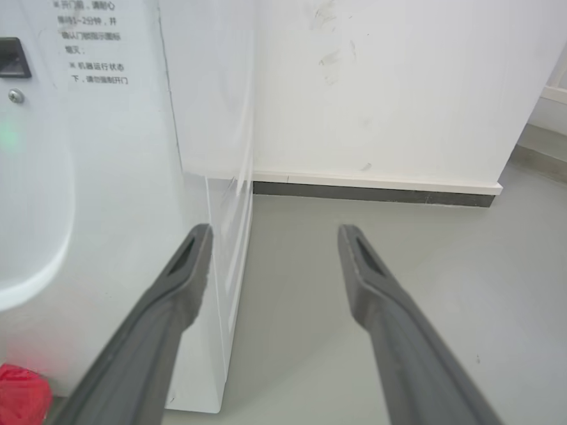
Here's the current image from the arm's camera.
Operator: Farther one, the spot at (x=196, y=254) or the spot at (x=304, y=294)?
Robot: The spot at (x=304, y=294)
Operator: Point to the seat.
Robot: I can't spot any seat.
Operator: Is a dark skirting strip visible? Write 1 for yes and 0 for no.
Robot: 1
